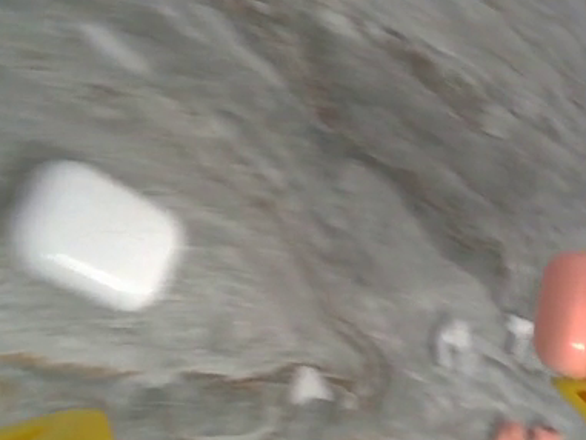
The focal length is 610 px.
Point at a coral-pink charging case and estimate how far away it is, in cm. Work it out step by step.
Position in the image: (576, 314)
Edge pixels: (568, 375), (585, 253)
Span in pixels = sqrt((585 - 568)^2 + (375 - 253)^2) = 123 px
Physical span: about 4.6 cm
Distance = focal length * physical span / span in pixels = 610 * 4.6 / 123 = 22.8 cm
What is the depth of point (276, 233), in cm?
30.1
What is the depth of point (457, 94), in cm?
45.7
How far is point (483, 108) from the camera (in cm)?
47.9
